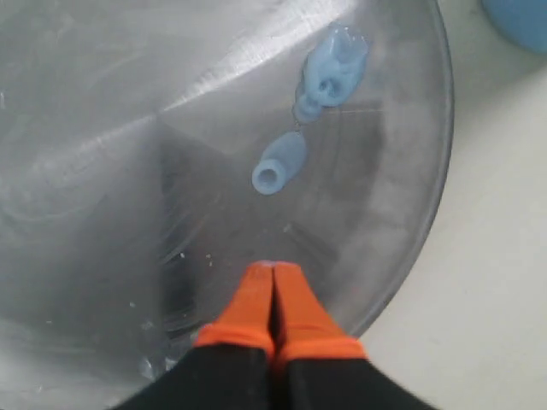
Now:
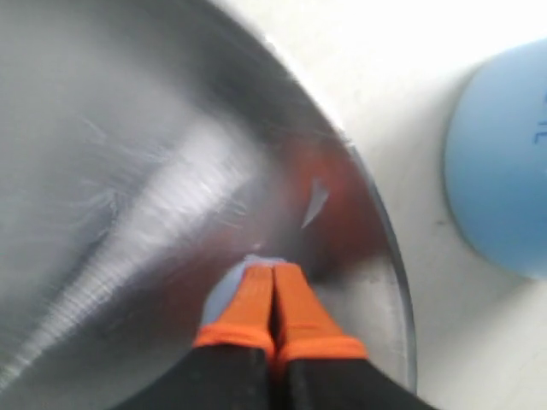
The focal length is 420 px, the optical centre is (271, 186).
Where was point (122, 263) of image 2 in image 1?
[253, 22]
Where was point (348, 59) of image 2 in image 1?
out of view
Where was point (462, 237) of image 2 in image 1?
[492, 25]
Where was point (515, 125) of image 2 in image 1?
out of view
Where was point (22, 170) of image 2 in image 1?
out of view
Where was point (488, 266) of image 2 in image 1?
[514, 49]
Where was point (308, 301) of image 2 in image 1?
on the gripper
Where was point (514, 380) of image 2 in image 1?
[540, 144]
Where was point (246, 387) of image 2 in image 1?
on the gripper
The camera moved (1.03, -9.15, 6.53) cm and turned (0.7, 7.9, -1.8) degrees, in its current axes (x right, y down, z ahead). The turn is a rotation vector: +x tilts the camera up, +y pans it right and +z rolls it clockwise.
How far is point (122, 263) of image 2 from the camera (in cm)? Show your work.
In image 1: (253, 22)
Lens distortion: small
With the camera's turn undone = (253, 22) rotated by (-0.7, -7.9, 1.8) degrees = (200, 24)
Shift in y = 24 - 263 = -239 px
Pixels from centre = 24 - 186 = -162 px
Depth = (focal length * move down - pixels from centre * move ahead) / shift = (420 * (-9.15) - (-162) * 6.53) / (-239) = (-3843 - (-1057.86)) / (-239) = -2785.14 / (-239) = 11.7 cm
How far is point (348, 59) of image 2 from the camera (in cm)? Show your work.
In image 1: out of view, so can't triangulate
Depth ≈ 13.6 cm
